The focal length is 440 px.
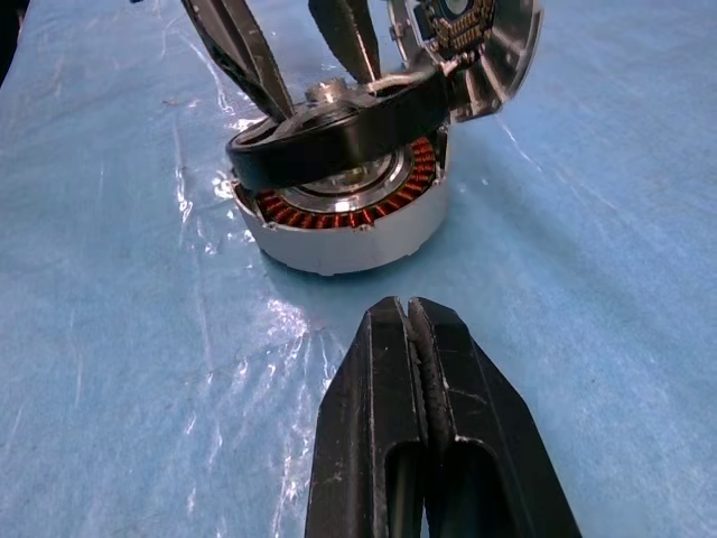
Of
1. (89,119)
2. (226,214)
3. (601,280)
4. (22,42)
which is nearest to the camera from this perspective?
(601,280)

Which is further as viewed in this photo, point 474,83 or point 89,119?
point 89,119

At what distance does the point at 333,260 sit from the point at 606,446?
0.344 ft

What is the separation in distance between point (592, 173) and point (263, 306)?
15.3 cm

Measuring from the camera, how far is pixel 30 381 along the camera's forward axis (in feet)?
0.529

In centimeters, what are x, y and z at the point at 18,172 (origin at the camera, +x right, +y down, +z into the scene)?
(-19.0, -5.7, 25.0)

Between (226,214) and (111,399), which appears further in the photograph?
(226,214)

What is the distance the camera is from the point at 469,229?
183 millimetres

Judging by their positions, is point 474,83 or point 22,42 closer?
point 474,83

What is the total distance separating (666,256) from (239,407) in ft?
0.529

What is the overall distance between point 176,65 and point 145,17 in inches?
4.49

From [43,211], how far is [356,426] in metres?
0.231

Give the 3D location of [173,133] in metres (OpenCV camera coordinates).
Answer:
(-0.104, -0.079, 0.254)

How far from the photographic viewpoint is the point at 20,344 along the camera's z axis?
0.172m

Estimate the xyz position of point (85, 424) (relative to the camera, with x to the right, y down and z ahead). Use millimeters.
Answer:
(-90, 51, 148)

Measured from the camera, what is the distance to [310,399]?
0.145m

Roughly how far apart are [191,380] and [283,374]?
3.3 cm

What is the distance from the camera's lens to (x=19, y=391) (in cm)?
16.0

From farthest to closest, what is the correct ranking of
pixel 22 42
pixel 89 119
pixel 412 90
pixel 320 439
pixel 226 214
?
pixel 22 42, pixel 89 119, pixel 226 214, pixel 412 90, pixel 320 439

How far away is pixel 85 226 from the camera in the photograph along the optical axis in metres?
0.211

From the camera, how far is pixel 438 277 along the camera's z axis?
0.555 feet

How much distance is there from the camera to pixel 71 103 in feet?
0.964

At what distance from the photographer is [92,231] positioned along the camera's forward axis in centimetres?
20.9
